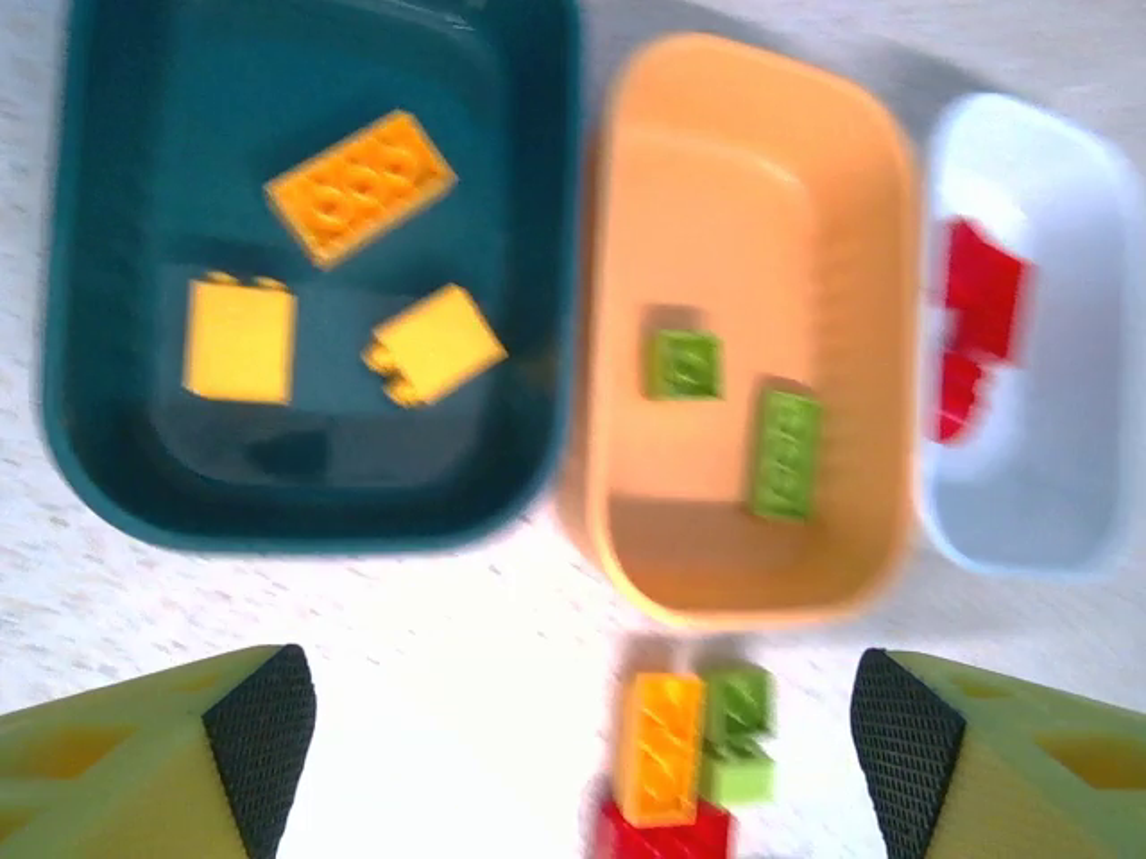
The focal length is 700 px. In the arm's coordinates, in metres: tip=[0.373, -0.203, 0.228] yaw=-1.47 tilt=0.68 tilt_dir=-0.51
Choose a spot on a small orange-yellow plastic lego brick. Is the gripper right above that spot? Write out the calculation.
Small orange-yellow plastic lego brick: pixel (348, 195)
Spot straight below the gripper: (396, 561)
Gap right in the image ≈ -0.014 m
Gap up in the image ≈ 0.136 m
Image right, in the arm's axes = (cos(yaw), sin(yaw)) = (cos(-1.47), sin(-1.47)) = (0.101, -0.995)
Image up, in the arm's axes = (-sin(yaw), cos(yaw)) = (0.995, 0.101)
Move = gap right × image right + gap up × image up = -0.014 × (0.101, -0.995) + 0.136 × (0.995, 0.101) = (0.134, 0.028) m
Target = tip + move = (0.373, -0.203) + (0.134, 0.028) = (0.507, -0.175) m
Distance to move = √(0.134² + 0.028²) = 0.137 m
Lined up (within 0.02 m)? 0.137 ≥ 0.02, so no
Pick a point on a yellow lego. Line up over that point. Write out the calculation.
Yellow lego: pixel (240, 326)
Spot straight below the gripper: (396, 561)
Gap right in the image ≈ -0.050 m
Gap up in the image ≈ 0.079 m
Image right, in the arm's axes = (cos(yaw), sin(yaw)) = (cos(-1.47), sin(-1.47)) = (0.101, -0.995)
Image up, in the arm's axes = (-sin(yaw), cos(yaw)) = (0.995, 0.101)
Move = gap right × image right + gap up × image up = -0.050 × (0.101, -0.995) + 0.079 × (0.995, 0.101) = (0.074, 0.058) m
Target = tip + move = (0.373, -0.203) + (0.074, 0.058) = (0.447, -0.145) m
Distance to move = √(0.074² + 0.058²) = 0.094 m
Lined up before moving (within 0.02 m)? 0.094 ≥ 0.02, so no
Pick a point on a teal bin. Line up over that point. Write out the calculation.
Teal bin: pixel (197, 99)
Spot straight below the gripper: (396, 561)
Gap right in the image ≈ -0.071 m
Gap up in the image ≈ 0.175 m
Image right, in the arm's axes = (cos(yaw), sin(yaw)) = (cos(-1.47), sin(-1.47)) = (0.101, -0.995)
Image up, in the arm's axes = (-sin(yaw), cos(yaw)) = (0.995, 0.101)
Move = gap right × image right + gap up × image up = -0.071 × (0.101, -0.995) + 0.175 × (0.995, 0.101) = (0.167, 0.088) m
Target = tip + move = (0.373, -0.203) + (0.167, 0.088) = (0.540, -0.115) m
Distance to move = √(0.167² + 0.088²) = 0.189 m
Lined up before moving (within 0.02 m)? 0.189 ≥ 0.02, so no
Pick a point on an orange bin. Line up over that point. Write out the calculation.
Orange bin: pixel (758, 204)
Spot straight below the gripper: (396, 561)
Gap right in the image ≈ 0.194 m
Gap up in the image ≈ 0.171 m
Image right, in the arm's axes = (cos(yaw), sin(yaw)) = (cos(-1.47), sin(-1.47)) = (0.101, -0.995)
Image up, in the arm's axes = (-sin(yaw), cos(yaw)) = (0.995, 0.101)
Move = gap right × image right + gap up × image up = 0.194 × (0.101, -0.995) + 0.171 × (0.995, 0.101) = (0.190, -0.176) m
Target = tip + move = (0.373, -0.203) + (0.190, -0.176) = (0.563, -0.379) m
Distance to move = √(0.190² + (-0.176)²) = 0.259 m
Lined up before moving (within 0.02 m)? 0.259 ≥ 0.02, so no
